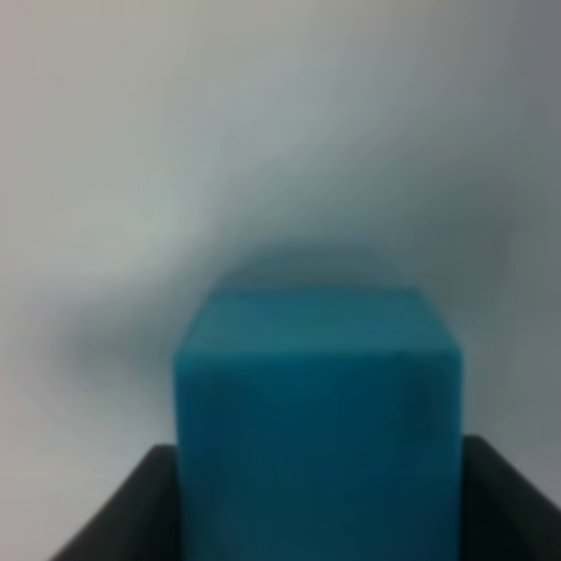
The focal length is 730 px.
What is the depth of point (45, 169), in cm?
14.0
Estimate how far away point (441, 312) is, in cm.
14.4
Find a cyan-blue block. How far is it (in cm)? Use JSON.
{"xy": [319, 394], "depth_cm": 10.3}
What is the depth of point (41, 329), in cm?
14.7
